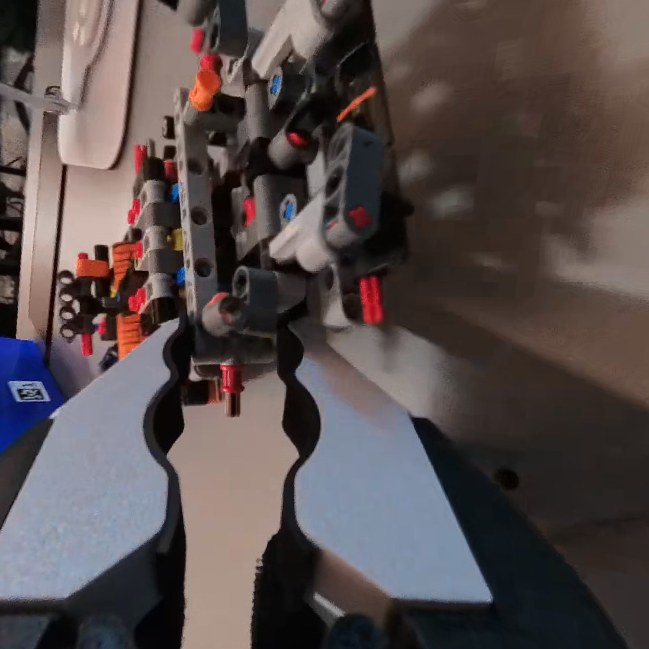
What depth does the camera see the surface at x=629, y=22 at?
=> Its depth is about 4.8 in.
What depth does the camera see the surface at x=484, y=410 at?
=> Its depth is about 5.4 in.
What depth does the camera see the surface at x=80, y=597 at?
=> Its depth is about 2.1 in.
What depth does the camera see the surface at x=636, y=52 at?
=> Its depth is about 4.8 in.
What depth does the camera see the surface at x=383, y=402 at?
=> Its depth is about 4.0 in.
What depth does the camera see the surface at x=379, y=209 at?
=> Its depth is about 4.1 in.
